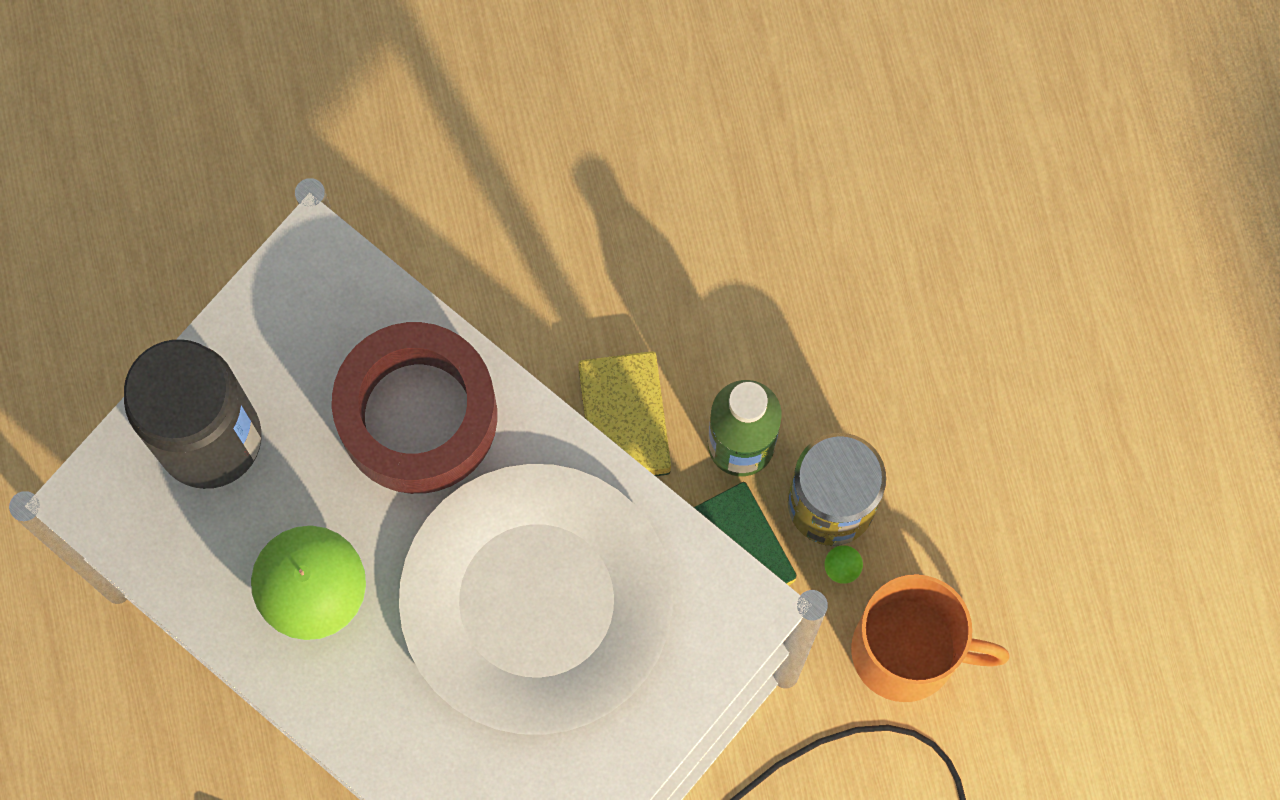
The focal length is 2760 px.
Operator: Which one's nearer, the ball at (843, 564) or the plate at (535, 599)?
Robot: plate
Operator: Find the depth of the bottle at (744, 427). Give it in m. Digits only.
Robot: 2.21
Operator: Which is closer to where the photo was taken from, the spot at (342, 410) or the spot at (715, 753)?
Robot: spot at (342, 410)
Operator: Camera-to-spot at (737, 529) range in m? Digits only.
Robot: 2.30
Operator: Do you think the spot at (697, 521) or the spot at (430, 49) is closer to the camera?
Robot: spot at (697, 521)
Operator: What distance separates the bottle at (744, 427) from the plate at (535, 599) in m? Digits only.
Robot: 0.33
